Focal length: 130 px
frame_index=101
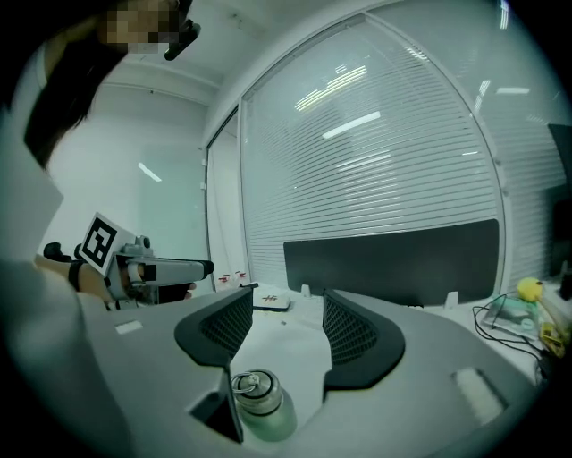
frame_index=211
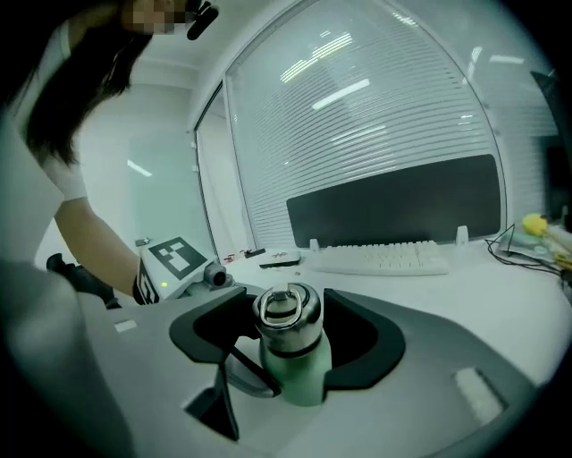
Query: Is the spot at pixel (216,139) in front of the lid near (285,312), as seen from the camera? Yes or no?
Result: No.
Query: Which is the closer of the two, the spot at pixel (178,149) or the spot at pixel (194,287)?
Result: I'd say the spot at pixel (194,287).
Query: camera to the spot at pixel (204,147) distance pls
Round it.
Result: Close to 164 centimeters.
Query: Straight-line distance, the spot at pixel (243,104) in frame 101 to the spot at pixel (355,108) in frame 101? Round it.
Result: Around 106 centimeters.
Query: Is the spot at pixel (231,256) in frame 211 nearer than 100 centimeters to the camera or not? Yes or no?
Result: No.
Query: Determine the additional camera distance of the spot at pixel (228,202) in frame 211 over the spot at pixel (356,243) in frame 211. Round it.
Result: Close to 142 centimeters.
